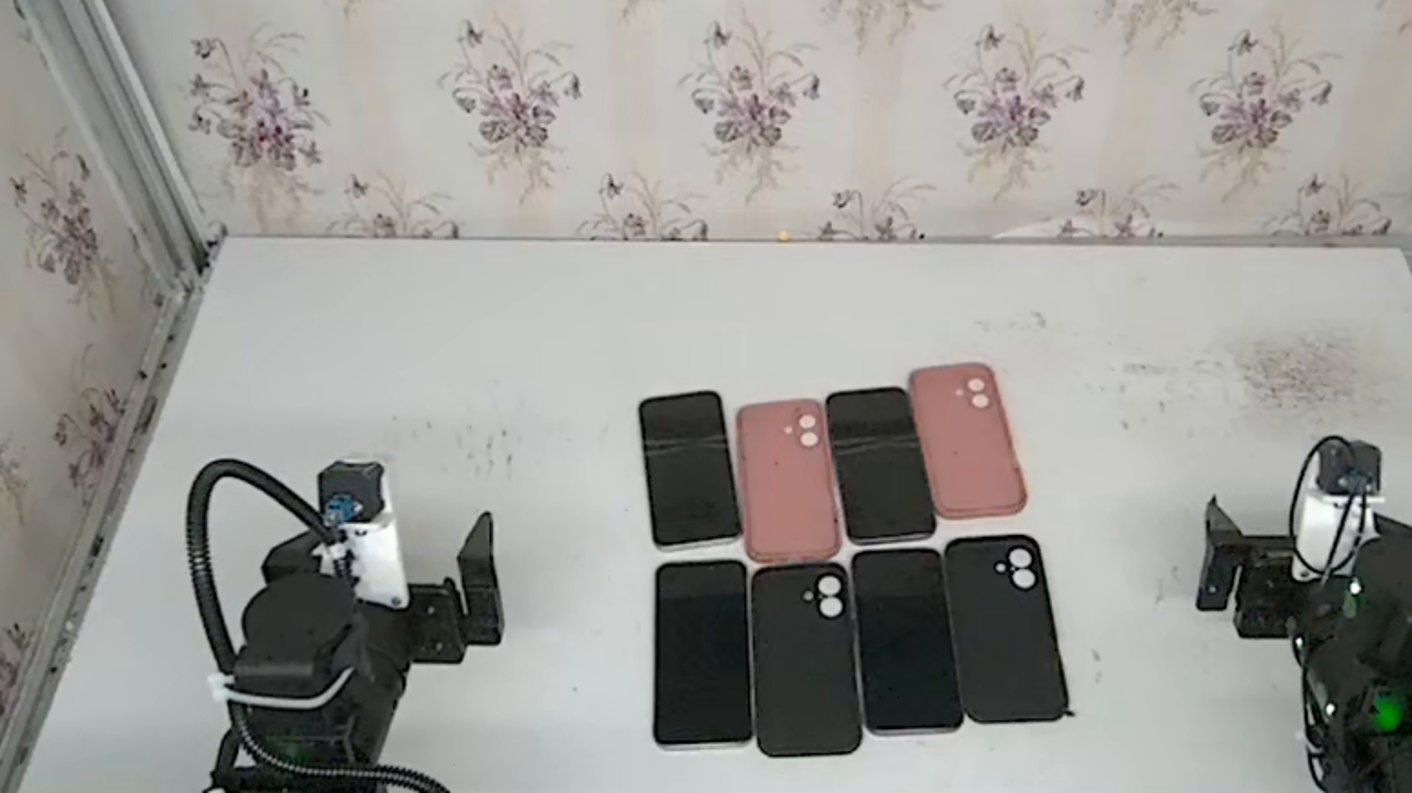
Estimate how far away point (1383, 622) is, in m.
0.731
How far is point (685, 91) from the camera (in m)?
1.182
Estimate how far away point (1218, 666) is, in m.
0.972
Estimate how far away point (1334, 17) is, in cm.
112.9
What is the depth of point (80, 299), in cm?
110.9
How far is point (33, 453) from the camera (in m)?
1.022
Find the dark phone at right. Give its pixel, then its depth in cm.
(683, 437), 108.7 cm
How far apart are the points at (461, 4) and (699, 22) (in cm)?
20.1
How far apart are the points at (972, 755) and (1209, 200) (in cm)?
61.8
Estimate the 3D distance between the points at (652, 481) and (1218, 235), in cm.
60.6
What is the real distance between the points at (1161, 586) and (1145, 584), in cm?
1.3
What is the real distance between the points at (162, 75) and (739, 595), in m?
0.693
